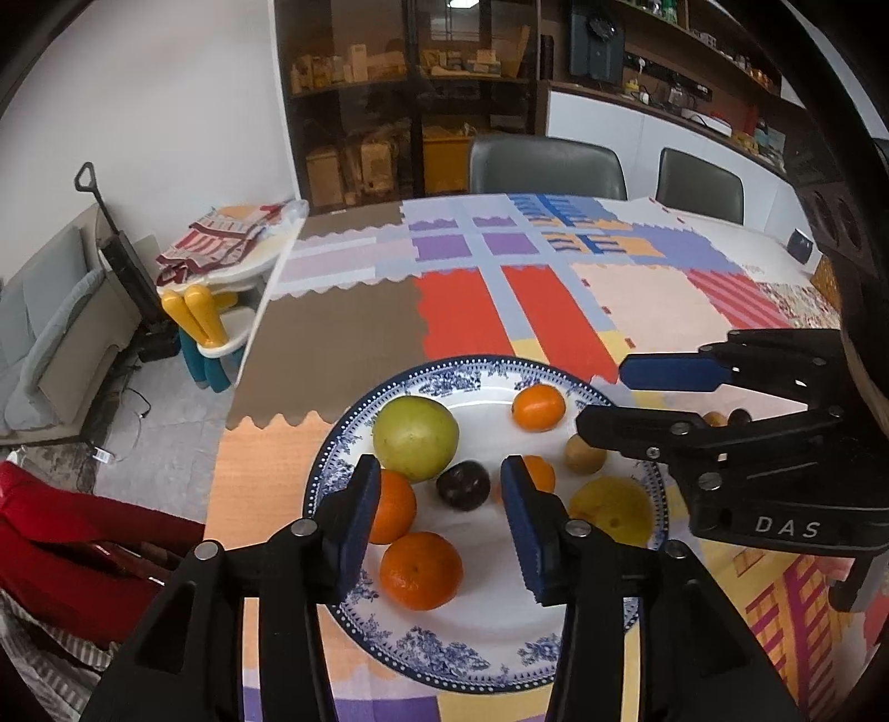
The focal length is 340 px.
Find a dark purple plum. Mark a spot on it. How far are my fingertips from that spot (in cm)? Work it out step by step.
Where the fingertips would meet: pixel (440, 466), depth ≈ 13.1 cm
Dark purple plum: pixel (462, 485), depth ≈ 17.5 cm
Forward = object depth - fingertip depth = 17.5 - 13.1 = 4.4 cm
Right of the fingertips ≈ 1.2 cm
Down from the fingertips ≈ 2.2 cm
Straight-line distance = sqrt(forward^2 + right^2 + down^2) = sqrt(4.4^2 + 1.2^2 + 2.2^2) = 5.1 cm
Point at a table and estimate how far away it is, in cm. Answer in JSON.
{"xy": [333, 339], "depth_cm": 29.2}
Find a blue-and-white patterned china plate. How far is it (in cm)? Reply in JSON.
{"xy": [428, 650], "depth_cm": 12.7}
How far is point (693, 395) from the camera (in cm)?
23.8
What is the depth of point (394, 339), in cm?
28.9
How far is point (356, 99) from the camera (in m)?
0.859
